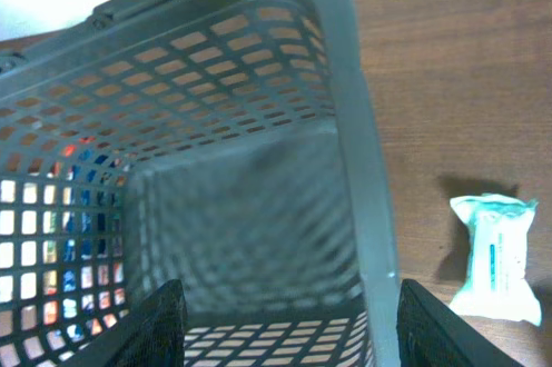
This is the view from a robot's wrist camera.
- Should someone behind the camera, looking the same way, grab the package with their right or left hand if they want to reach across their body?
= left
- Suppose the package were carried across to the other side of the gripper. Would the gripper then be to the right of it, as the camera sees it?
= yes
